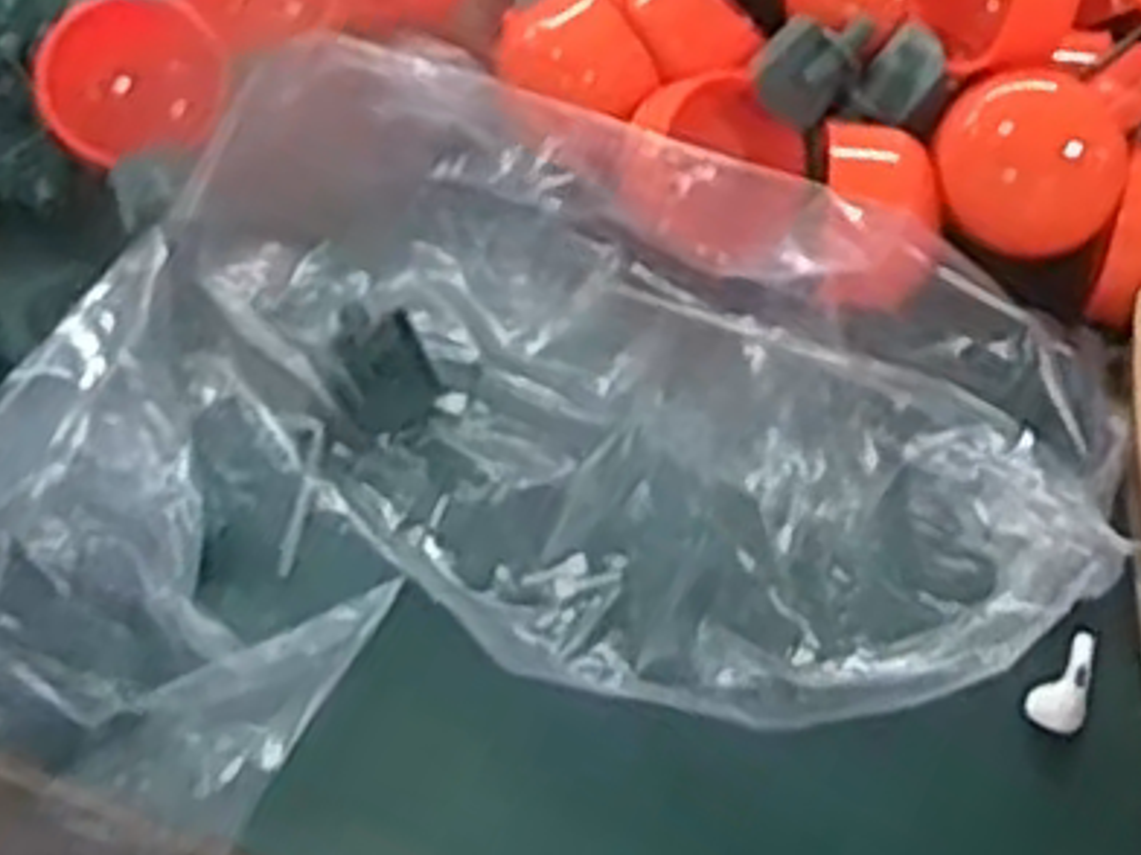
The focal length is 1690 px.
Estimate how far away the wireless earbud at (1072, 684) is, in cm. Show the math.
Edge pixels: (1095, 637), (1026, 722)
True span ≈ 3.2 cm
Span in the image = √((1095 - 1026)² + (722 - 637)²) = 109 px
Depth = focal length × true span / span in the image = 1690 × 3.2 / 109 = 49.6 cm
